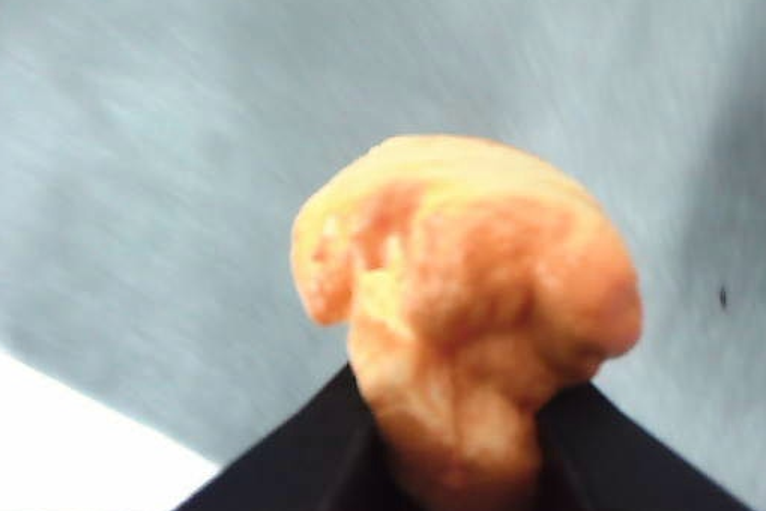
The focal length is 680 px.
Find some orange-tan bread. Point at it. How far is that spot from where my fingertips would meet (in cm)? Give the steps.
Where the fingertips would meet: pixel (460, 331), depth ≈ 12.3 cm
Orange-tan bread: pixel (478, 272), depth ≈ 8.0 cm
Forward = object depth - fingertip depth = 8.0 - 12.3 = -4.3 cm
Right of the fingertips ≈ 0.2 cm
Down from the fingertips ≈ -1.7 cm
Straight-line distance = √(forward² + right² + down²) = √((-4.3)² + 0.2² + (-1.7)²) = 4.6 cm
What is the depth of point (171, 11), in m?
0.35
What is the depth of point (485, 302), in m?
0.08
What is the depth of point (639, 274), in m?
0.24
